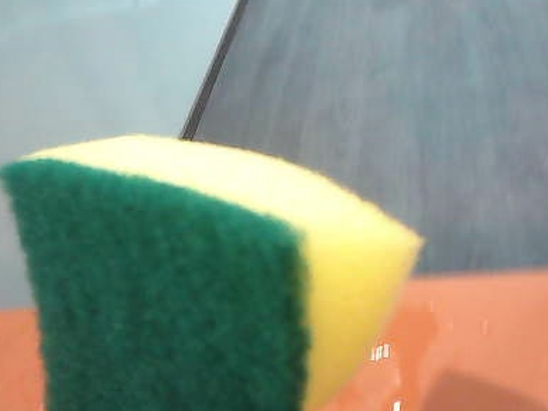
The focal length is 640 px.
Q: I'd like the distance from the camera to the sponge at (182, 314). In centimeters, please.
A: 9 cm
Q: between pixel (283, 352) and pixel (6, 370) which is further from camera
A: Pixel (6, 370)
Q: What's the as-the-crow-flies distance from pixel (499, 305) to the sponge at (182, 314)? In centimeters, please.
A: 32 cm
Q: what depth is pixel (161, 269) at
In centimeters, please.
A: 9 cm
